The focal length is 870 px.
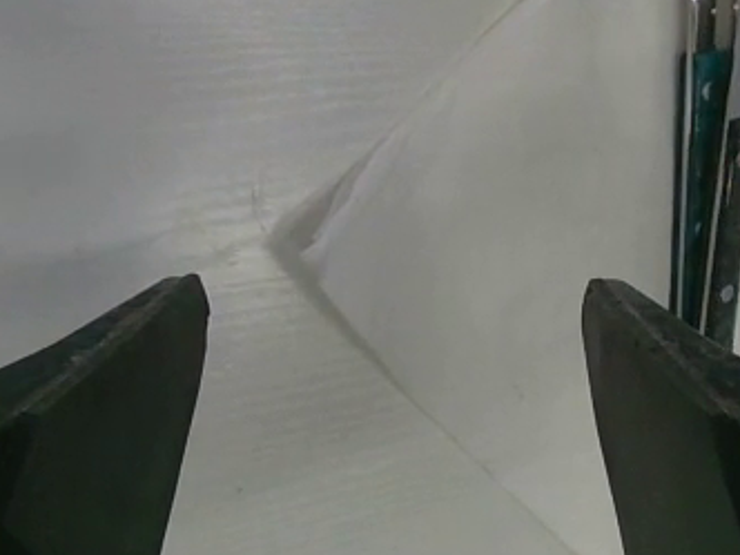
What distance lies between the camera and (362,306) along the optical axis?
237 mm

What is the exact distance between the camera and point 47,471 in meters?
0.096

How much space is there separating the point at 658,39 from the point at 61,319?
0.188 meters

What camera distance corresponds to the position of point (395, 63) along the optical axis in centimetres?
22.0

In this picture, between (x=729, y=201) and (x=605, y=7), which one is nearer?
(x=605, y=7)

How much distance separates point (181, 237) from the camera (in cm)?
20.8

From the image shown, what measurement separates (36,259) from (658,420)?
140 mm

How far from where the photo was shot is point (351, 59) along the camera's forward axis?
21.4cm

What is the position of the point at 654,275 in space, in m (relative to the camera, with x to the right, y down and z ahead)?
(0.095, -0.001, 0.288)

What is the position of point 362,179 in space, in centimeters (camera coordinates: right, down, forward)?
(-0.2, -2.6, 22.5)

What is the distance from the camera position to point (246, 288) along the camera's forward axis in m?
0.220

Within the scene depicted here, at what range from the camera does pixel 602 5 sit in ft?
0.807

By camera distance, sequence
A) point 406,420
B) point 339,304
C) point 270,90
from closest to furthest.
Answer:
point 270,90 < point 339,304 < point 406,420

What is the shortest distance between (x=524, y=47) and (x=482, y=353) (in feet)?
0.296

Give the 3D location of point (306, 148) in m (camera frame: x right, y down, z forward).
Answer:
(-0.016, -0.032, 0.216)

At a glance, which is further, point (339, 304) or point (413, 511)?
point (413, 511)

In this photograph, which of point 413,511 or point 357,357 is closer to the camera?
point 357,357

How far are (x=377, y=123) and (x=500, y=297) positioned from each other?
0.224 ft

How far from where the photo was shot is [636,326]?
0.119m

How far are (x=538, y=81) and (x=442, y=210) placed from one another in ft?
0.153

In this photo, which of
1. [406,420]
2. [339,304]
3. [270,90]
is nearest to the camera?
[270,90]

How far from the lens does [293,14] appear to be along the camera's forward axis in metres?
0.205

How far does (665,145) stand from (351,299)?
0.118m
